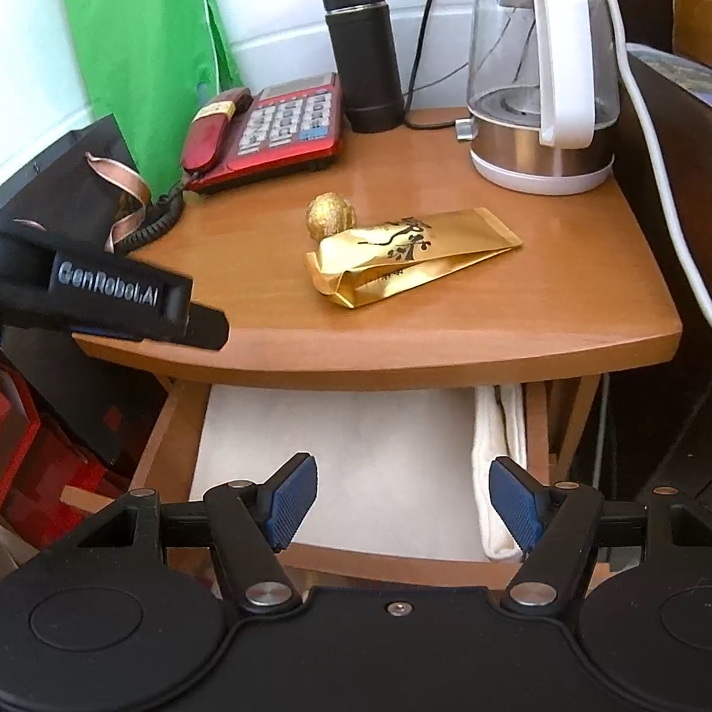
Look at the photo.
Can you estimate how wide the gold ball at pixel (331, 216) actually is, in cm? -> 3.5 cm
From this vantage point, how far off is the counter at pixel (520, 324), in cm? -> 25.5 cm
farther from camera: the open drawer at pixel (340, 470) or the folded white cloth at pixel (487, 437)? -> the open drawer
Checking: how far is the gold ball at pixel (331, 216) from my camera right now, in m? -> 0.304 m
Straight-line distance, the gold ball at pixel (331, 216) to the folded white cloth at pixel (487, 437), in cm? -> 18.9 cm
